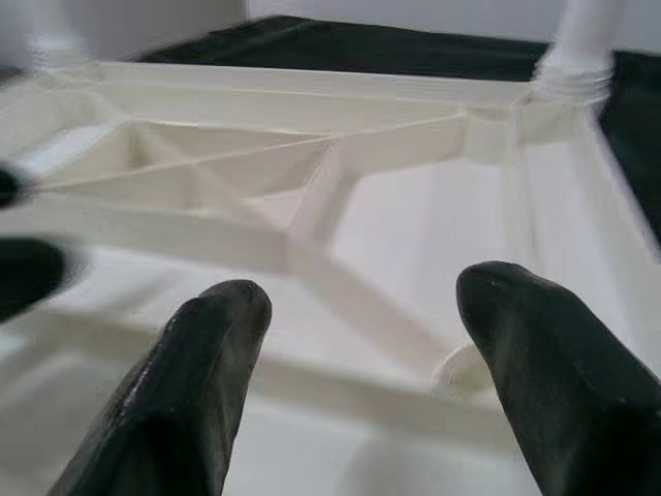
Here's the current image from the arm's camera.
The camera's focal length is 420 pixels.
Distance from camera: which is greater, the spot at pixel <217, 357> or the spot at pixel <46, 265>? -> The spot at pixel <46, 265>.
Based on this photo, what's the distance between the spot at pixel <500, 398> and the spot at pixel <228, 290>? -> Approx. 62 mm.
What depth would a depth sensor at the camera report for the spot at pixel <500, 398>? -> Approx. 89 mm.
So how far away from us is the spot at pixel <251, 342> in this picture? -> Approx. 90 mm.
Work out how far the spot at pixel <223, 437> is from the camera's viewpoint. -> Approx. 72 mm.
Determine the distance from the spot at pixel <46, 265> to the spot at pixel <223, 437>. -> Approx. 92 mm.
